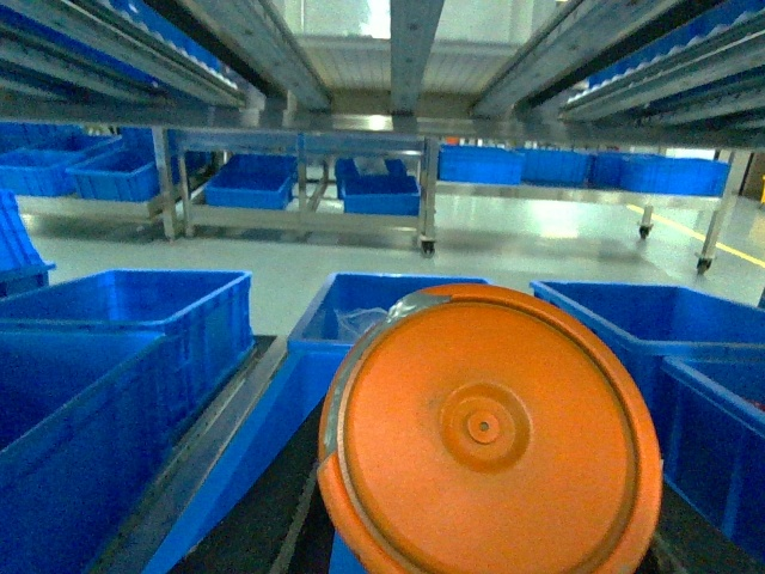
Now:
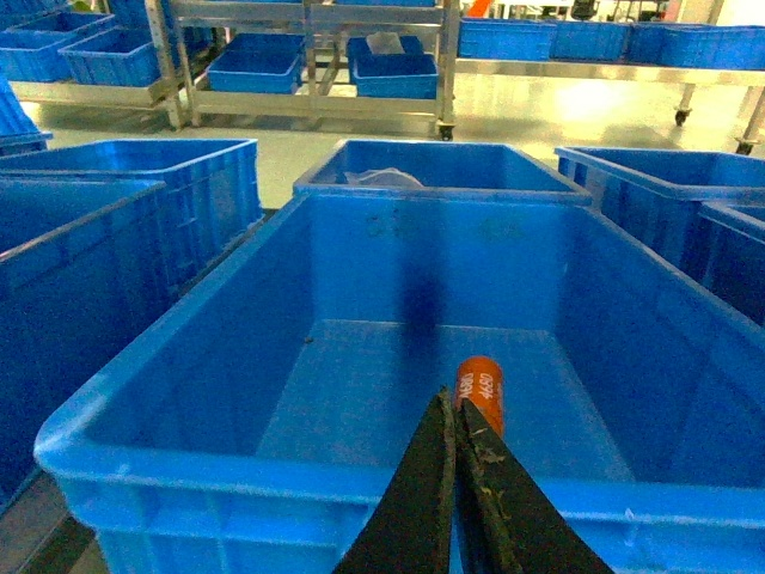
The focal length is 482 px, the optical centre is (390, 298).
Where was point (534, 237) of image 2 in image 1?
hidden
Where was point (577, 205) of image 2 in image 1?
hidden
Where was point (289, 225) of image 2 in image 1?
[284, 393]
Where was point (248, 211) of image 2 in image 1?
[239, 339]
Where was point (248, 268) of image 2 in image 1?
[247, 455]
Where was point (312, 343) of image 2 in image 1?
hidden
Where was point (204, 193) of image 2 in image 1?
[200, 333]
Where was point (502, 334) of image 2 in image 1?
hidden
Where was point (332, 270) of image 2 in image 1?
hidden
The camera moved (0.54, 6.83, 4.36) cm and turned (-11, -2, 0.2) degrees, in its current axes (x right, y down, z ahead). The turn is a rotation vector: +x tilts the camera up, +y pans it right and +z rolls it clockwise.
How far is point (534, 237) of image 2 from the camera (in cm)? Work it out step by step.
Match in image 1: hidden, so can't triangulate
Depth ~ 53.2 cm
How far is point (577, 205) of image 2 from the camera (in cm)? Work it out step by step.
Match in image 1: hidden, so can't triangulate
Depth ~ 52.8 cm
